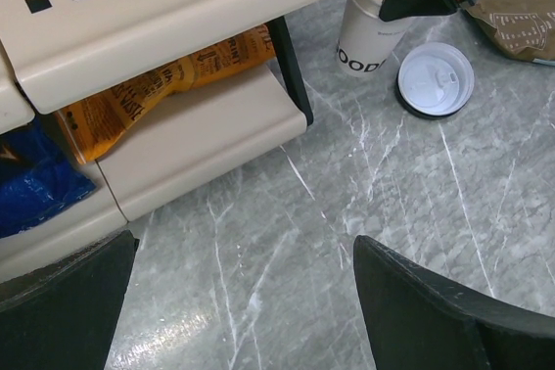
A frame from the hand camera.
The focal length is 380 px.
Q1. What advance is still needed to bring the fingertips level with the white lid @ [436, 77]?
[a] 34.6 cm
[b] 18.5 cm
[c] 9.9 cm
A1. a

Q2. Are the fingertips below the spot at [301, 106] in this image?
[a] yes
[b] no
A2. a

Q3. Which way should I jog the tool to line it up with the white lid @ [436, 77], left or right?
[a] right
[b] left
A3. a

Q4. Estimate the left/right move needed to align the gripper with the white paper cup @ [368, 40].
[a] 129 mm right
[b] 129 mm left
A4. a

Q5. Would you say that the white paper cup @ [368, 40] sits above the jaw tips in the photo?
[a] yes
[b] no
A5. a

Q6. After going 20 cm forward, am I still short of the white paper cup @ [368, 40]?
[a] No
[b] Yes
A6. b

